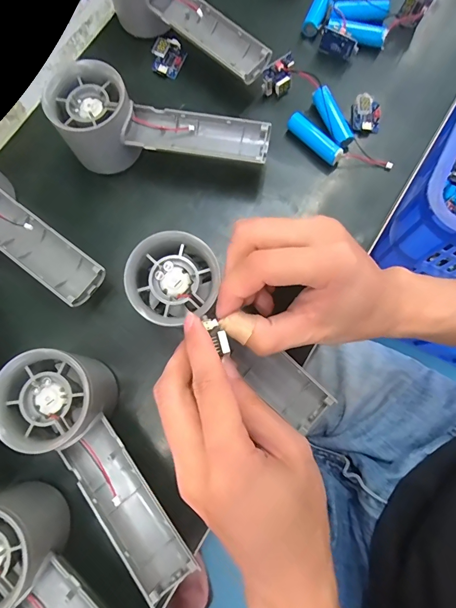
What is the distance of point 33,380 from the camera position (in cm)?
21.4

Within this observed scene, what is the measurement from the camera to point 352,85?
32.6cm

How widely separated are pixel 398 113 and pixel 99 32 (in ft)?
0.94

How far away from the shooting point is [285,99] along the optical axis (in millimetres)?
306

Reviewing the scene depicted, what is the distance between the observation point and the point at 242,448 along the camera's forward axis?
0.533 feet

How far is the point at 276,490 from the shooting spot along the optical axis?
162 mm

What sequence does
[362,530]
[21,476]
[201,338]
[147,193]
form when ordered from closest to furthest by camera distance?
[201,338]
[21,476]
[147,193]
[362,530]

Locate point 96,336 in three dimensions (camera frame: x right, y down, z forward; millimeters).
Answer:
(-106, 26, 286)

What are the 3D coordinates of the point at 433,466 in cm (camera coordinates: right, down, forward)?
(19.2, 15.1, 33.1)

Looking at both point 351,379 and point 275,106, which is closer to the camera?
point 275,106

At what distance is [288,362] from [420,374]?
236 millimetres

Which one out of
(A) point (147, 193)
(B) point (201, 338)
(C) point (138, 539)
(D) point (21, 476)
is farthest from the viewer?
(A) point (147, 193)

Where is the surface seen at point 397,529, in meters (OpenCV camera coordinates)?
(0.151, 0.200, 0.317)

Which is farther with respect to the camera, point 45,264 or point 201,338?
point 45,264

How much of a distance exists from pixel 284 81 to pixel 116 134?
0.15 m

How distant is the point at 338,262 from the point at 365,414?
0.819ft

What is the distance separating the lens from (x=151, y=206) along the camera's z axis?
0.29 m

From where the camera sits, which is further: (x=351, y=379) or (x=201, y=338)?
(x=351, y=379)

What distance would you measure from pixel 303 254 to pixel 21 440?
0.626ft

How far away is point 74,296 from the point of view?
9.72 inches

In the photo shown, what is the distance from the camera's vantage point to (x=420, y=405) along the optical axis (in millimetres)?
372

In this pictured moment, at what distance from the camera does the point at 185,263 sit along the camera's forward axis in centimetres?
22.6

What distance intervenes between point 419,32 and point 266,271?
0.30 meters
